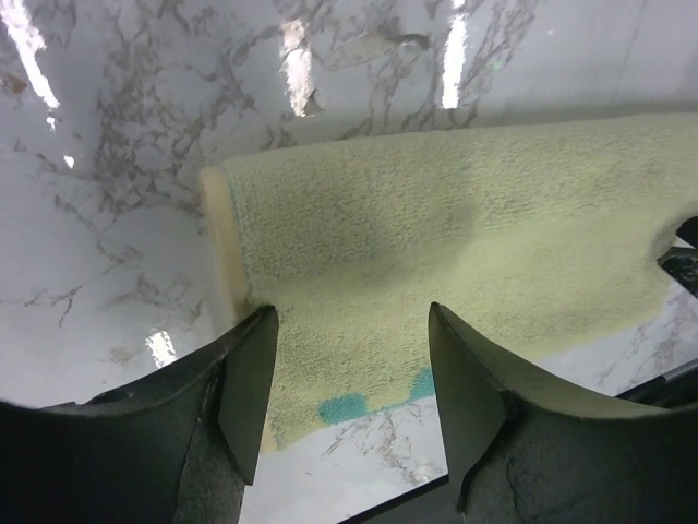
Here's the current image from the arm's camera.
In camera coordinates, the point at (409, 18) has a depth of 4.9in.
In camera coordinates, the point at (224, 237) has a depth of 5.1in.
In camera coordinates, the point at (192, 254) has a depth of 5.5in.
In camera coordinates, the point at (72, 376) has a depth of 5.8in.
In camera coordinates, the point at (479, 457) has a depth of 3.6in.
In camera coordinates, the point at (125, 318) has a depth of 5.6in.
